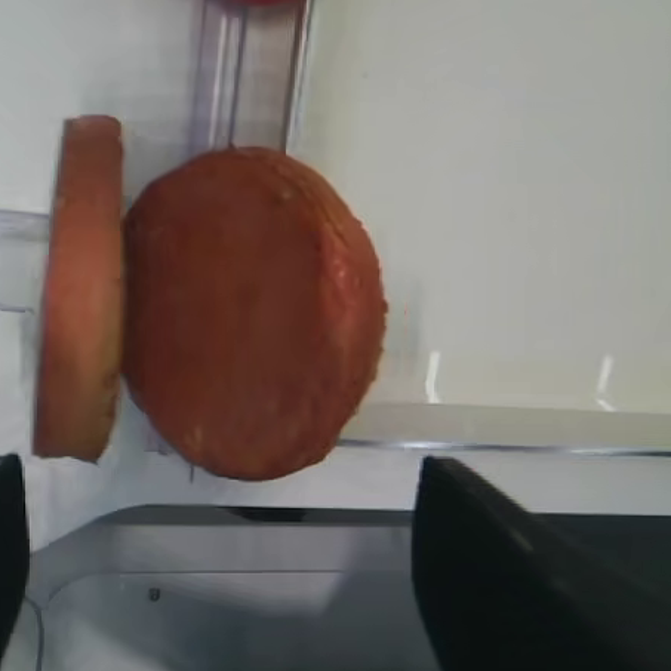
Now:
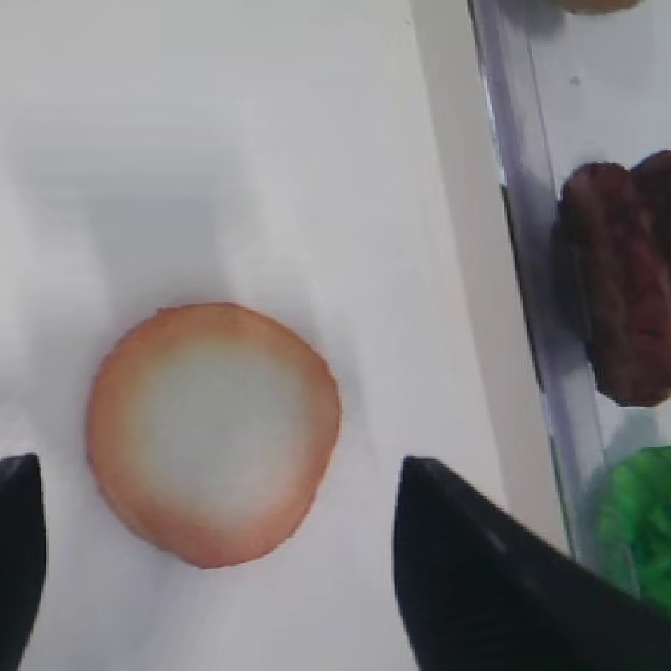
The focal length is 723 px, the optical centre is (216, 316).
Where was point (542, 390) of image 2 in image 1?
out of view
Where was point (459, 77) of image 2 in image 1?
out of view
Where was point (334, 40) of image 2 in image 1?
out of view
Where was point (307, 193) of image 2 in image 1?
out of view
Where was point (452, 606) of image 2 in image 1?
on the gripper
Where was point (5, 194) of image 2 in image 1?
out of view
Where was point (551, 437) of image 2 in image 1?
out of view
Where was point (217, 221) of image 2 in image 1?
out of view
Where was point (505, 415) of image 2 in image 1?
out of view
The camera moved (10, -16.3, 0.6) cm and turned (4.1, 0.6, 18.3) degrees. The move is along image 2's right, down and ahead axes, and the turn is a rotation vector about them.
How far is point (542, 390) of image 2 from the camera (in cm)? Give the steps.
Match in image 1: out of view, so can't triangulate
Depth by eye ≈ 29.9 cm
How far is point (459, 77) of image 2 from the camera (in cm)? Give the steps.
Match in image 1: out of view, so can't triangulate
Depth by eye ≈ 29.1 cm
